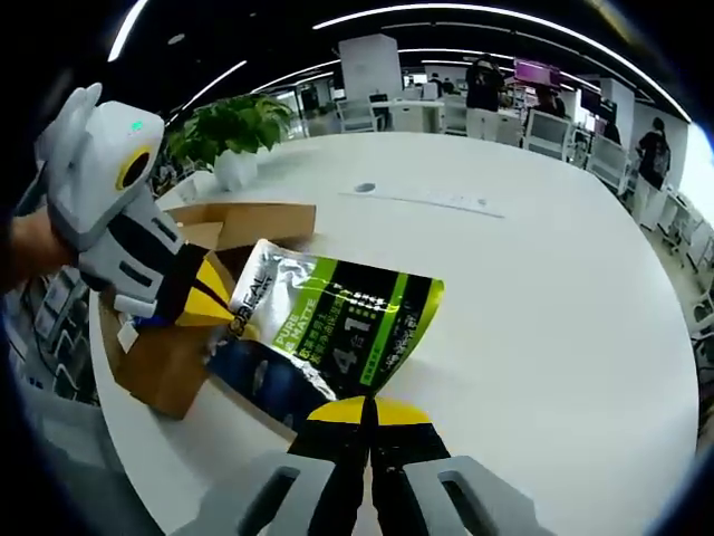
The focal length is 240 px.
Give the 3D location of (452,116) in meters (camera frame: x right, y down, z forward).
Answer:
(1.009, -2.019, 2.124)

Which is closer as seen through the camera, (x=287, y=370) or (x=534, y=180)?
(x=287, y=370)

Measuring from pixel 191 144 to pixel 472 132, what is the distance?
2491 millimetres

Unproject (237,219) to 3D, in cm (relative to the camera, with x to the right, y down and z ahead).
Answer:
(-11.8, -6.1, 18.4)

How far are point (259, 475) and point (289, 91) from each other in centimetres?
638.1

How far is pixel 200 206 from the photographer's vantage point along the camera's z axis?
0.38 meters

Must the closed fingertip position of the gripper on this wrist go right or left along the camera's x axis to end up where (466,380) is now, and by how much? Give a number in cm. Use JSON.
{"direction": "right", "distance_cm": 6.8}

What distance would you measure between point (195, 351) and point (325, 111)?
5.66 m

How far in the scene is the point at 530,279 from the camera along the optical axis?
0.730ft

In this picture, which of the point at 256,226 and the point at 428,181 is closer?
the point at 256,226

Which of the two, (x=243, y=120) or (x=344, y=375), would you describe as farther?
(x=243, y=120)

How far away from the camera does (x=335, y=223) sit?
13.47 inches

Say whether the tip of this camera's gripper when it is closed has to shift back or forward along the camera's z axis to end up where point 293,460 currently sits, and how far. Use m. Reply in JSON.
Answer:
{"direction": "back", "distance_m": 0.074}

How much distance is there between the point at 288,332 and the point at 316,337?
0.02m

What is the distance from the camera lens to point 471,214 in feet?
1.05

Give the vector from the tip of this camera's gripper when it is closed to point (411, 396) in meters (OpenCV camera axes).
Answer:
(0.022, 0.028, 0.036)

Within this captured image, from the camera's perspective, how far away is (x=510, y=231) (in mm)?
286

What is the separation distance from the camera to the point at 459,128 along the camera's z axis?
221.7 centimetres

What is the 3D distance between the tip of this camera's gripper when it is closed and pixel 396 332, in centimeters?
3.1

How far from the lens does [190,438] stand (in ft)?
0.47

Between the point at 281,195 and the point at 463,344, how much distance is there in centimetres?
45.6

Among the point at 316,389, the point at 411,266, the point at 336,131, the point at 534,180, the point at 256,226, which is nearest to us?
the point at 316,389

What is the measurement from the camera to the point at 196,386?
6.97 inches

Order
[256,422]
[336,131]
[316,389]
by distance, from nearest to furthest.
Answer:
[316,389] → [256,422] → [336,131]

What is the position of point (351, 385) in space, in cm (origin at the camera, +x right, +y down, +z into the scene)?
(-0.9, 5.8, 13.1)

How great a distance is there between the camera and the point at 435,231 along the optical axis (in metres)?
0.30

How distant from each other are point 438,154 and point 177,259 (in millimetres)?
628
